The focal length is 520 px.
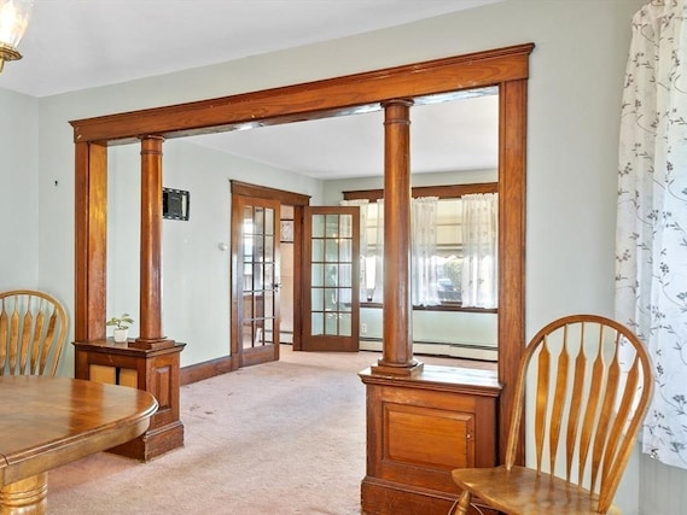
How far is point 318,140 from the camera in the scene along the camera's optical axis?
200 inches

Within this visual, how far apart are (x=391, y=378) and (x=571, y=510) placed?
104 cm

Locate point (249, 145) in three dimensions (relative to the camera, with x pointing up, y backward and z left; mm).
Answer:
(1173, -5356, 986)

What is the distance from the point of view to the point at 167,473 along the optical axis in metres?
2.95

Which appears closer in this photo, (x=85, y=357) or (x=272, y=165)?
(x=85, y=357)

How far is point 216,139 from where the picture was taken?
508 centimetres

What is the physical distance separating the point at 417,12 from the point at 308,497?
8.17 ft

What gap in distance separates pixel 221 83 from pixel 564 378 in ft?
8.00

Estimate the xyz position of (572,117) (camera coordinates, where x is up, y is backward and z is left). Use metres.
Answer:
(0.61, -2.27, -1.00)

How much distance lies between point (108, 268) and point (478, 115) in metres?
3.32

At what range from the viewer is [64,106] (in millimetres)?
3626

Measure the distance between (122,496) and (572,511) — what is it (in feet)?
7.17

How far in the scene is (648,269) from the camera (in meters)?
1.94

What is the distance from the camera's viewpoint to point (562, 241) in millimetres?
2293

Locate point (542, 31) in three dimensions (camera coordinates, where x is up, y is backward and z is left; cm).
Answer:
(100, -232, -88)

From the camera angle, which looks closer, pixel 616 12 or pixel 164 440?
pixel 616 12

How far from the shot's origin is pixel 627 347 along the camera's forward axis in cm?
202

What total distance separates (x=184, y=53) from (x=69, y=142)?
127cm

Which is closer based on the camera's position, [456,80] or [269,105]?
[456,80]

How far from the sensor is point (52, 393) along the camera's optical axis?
6.18ft

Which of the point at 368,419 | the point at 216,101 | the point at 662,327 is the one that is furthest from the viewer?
the point at 216,101

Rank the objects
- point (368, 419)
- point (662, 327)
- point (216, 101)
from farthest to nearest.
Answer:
point (216, 101)
point (368, 419)
point (662, 327)

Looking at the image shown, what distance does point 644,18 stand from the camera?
6.57 ft
